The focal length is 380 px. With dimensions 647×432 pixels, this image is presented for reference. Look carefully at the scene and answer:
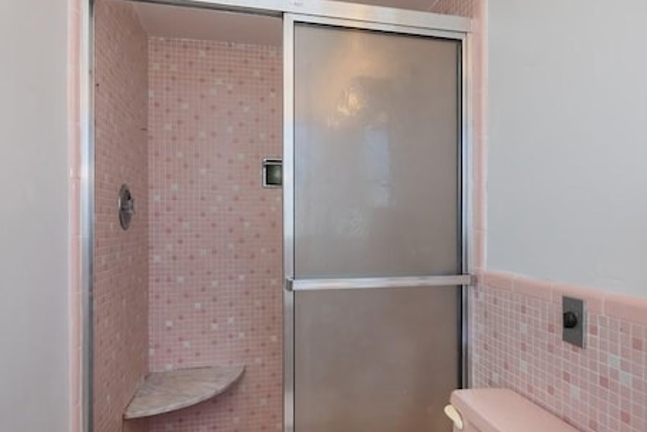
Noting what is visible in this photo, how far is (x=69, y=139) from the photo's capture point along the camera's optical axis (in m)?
1.15

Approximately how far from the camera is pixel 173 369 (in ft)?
6.79

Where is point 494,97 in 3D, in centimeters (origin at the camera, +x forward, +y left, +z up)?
(129, -57, 39)

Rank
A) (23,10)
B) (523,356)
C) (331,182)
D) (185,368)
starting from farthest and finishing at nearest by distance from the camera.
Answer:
1. (185,368)
2. (331,182)
3. (523,356)
4. (23,10)

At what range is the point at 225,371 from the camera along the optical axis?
6.83ft

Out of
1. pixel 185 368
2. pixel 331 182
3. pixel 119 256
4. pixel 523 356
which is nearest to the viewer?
pixel 523 356

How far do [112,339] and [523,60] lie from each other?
171cm

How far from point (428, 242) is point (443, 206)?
14 cm

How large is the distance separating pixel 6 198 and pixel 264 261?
4.79 ft

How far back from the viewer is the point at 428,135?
1.41 meters

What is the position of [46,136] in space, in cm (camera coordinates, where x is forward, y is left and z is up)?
(100, 71, 20)

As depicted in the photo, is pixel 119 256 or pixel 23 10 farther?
pixel 119 256

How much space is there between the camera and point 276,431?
216 cm

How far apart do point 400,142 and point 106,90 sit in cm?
108

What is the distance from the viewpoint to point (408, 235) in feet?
4.55

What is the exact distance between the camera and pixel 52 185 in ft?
3.39

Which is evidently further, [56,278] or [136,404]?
[136,404]

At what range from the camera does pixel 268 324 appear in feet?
7.20

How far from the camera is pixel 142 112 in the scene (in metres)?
1.97

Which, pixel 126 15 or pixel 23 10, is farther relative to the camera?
pixel 126 15

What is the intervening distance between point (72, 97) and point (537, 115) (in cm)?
135

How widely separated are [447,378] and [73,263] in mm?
1317

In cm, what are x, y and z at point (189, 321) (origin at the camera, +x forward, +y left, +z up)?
(210, 73, -58)
